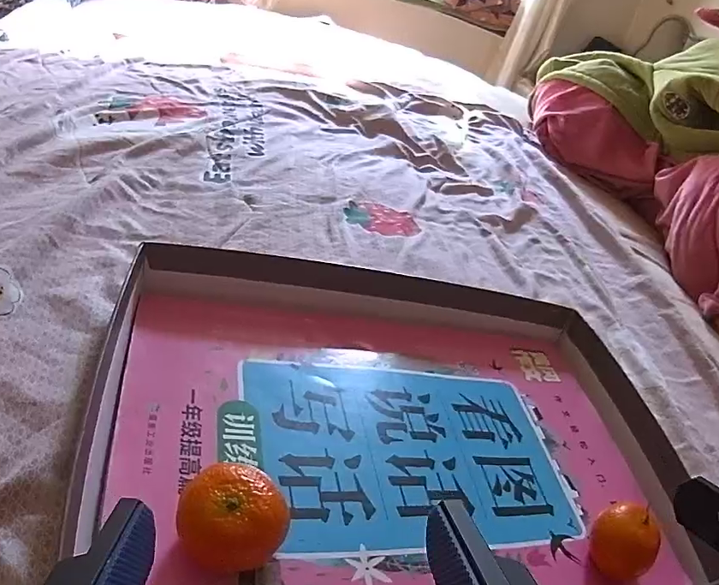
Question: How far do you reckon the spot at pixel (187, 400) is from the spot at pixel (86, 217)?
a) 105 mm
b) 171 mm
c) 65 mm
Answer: b) 171 mm

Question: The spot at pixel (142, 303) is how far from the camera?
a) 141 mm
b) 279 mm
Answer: b) 279 mm

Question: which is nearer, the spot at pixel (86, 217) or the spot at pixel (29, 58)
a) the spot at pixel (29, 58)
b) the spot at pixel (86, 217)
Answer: b) the spot at pixel (86, 217)

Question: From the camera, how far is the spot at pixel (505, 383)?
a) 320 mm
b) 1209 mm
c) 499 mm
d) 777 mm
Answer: a) 320 mm

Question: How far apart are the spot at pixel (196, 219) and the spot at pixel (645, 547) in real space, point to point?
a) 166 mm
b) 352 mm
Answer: b) 352 mm

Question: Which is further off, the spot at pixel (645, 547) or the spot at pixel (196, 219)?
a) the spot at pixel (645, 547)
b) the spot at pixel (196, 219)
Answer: b) the spot at pixel (196, 219)

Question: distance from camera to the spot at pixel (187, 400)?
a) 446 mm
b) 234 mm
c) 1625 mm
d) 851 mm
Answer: b) 234 mm

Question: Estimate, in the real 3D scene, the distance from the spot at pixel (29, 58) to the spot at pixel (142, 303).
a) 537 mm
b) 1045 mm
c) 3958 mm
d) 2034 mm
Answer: a) 537 mm

